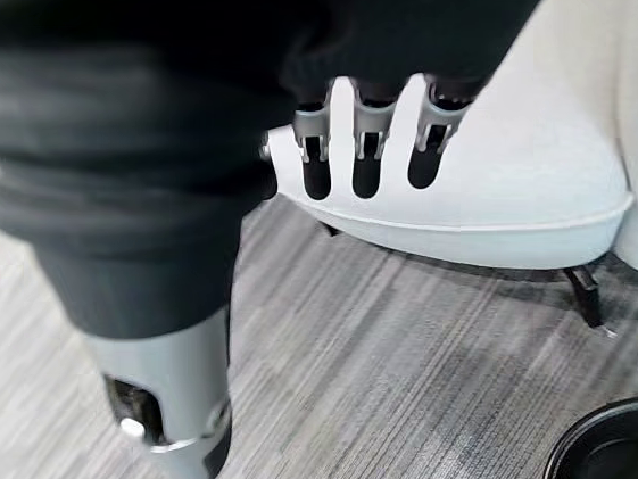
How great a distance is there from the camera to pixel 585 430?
15.76 inches

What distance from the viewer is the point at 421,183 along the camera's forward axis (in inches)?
7.28

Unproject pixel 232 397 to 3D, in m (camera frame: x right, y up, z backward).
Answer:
(-0.205, -0.375, -0.819)

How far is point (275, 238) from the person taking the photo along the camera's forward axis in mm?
1037

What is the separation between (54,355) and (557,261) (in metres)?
1.486

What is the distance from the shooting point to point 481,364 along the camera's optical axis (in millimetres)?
649

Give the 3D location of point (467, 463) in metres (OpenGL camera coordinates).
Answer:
(0.244, -0.368, -0.583)

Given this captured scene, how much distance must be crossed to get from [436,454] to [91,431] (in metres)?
0.925

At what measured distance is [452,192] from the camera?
1.507ft

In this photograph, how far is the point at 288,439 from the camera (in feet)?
2.351

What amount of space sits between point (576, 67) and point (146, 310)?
0.500 meters

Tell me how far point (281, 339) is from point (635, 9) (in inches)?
30.24

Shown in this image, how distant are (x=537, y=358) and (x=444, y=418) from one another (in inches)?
7.35

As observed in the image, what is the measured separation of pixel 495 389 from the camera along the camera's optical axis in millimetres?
621

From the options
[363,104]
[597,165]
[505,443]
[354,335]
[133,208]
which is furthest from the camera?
[354,335]

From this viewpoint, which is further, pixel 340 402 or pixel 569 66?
pixel 340 402

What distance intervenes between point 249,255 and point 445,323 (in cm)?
57.6

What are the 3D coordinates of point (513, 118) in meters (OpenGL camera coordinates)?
(0.214, 0.132, -0.422)

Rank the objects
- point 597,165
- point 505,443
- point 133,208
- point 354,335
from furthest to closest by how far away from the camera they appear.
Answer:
1. point 354,335
2. point 505,443
3. point 597,165
4. point 133,208

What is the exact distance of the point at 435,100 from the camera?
0.114m

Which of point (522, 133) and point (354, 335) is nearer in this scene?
point (522, 133)

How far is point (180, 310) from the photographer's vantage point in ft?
0.182

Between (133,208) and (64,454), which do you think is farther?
(64,454)
